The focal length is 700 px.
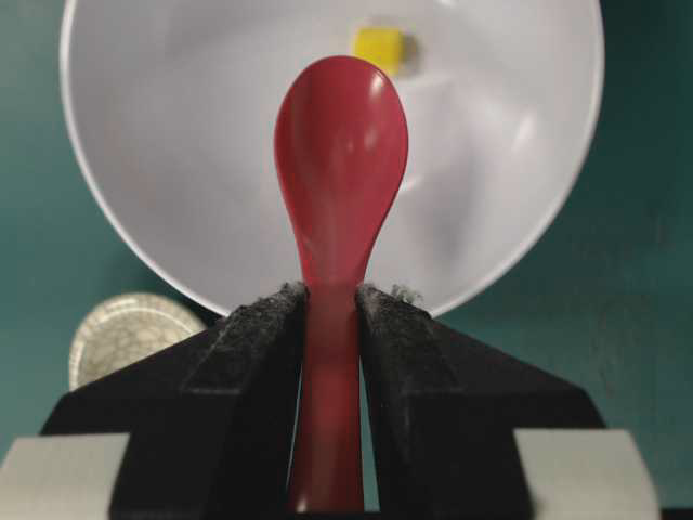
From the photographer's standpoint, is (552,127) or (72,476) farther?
(552,127)

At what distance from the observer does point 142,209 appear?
22.1 centimetres

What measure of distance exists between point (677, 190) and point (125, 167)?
19.0cm

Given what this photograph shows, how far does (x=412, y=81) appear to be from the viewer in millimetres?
251

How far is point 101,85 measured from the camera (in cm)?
21.1

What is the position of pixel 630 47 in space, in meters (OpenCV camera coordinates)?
(0.099, -0.076, 0.241)

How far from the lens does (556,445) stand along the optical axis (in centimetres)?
7.7

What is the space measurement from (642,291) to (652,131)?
0.192 feet

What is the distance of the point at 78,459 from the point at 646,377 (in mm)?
242

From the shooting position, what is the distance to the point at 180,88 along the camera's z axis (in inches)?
9.25

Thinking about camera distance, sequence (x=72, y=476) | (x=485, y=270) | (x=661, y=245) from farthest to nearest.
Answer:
1. (x=661, y=245)
2. (x=485, y=270)
3. (x=72, y=476)

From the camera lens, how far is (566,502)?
2.79 inches

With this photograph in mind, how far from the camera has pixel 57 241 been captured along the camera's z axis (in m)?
0.288

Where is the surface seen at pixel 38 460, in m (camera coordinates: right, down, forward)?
(-0.033, 0.021, 0.076)

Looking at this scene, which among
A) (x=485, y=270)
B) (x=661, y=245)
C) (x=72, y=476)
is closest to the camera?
(x=72, y=476)

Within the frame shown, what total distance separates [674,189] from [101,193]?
7.67 inches

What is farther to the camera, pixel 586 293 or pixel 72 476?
pixel 586 293

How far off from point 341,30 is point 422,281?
9.6 centimetres

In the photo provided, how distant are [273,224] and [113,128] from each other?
0.208 ft

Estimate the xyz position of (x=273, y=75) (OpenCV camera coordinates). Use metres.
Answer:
(-0.025, -0.070, 0.254)

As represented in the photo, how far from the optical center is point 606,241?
0.847ft

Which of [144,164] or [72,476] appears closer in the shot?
[72,476]

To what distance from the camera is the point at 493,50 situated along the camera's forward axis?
0.764 feet
